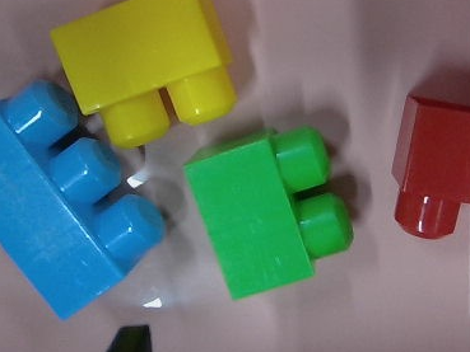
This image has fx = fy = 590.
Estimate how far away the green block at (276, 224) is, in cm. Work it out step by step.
Physical span ≈ 6.5 cm
Endpoints: (247, 136), (295, 281)
Span in the image = √((295 − 247)² + (281 − 136)²) = 153 px
Depth = focal length × physical span ÷ span in the image = 590 × 6.5 ÷ 153 = 25.1 cm
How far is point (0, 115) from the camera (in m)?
0.245
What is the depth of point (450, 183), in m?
0.242
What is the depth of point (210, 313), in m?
0.293
